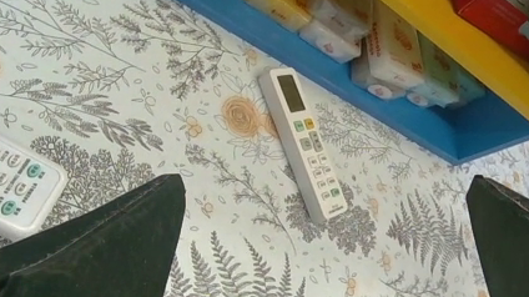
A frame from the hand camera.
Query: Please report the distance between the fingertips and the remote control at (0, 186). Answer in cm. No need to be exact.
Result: 22 centimetres
